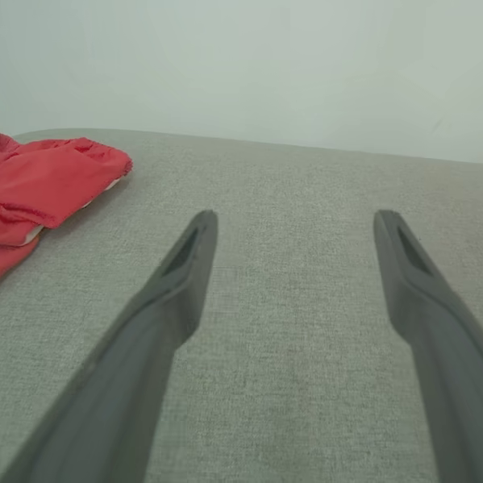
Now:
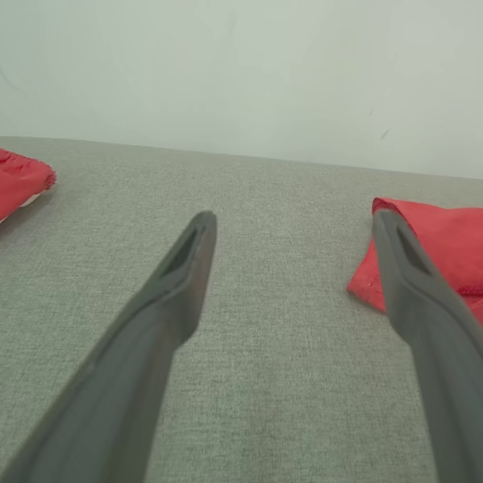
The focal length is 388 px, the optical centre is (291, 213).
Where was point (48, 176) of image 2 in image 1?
[126, 162]
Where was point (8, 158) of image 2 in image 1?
[91, 146]
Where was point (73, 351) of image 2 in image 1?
hidden
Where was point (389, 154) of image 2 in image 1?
[442, 144]
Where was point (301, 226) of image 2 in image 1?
[362, 211]
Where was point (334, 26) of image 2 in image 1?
[387, 15]
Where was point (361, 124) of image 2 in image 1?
[413, 114]
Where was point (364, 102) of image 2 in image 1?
[416, 91]
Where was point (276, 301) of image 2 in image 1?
[342, 280]
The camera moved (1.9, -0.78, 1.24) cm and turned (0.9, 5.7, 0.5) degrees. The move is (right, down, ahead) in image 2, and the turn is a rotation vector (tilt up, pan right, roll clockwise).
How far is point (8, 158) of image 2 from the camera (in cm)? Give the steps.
Same point in image 1: (91, 146)
Lens distortion: too large to triangulate
Estimated depth: about 30.8 cm
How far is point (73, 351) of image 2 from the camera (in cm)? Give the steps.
Same point in image 1: hidden, so can't triangulate
Estimated depth: about 20.8 cm
